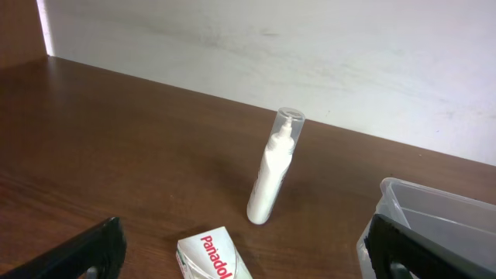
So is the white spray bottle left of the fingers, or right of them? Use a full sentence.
Horizontally, the white spray bottle is offset from the gripper to the right.

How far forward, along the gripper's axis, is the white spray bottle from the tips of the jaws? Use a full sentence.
Counting only the direction the gripper points, the white spray bottle is ahead of the jaw tips by 6.1 in.

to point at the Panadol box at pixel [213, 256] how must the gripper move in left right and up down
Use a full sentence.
Centering the claw on the Panadol box means moving it 1.3 in left and 4.9 in down.

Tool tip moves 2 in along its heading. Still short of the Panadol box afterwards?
yes

